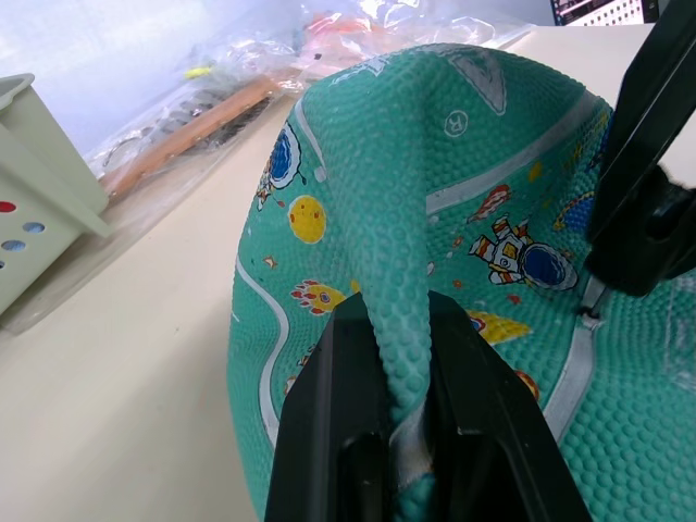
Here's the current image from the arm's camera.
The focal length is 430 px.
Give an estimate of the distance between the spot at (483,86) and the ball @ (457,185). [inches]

Approx. 0.9 in

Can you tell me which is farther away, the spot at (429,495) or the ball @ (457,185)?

The ball @ (457,185)

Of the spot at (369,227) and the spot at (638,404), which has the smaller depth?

The spot at (369,227)

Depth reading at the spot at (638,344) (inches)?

Approx. 4.5 in

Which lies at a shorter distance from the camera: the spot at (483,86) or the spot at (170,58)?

The spot at (483,86)

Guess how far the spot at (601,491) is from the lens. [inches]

Approx. 2.9 in

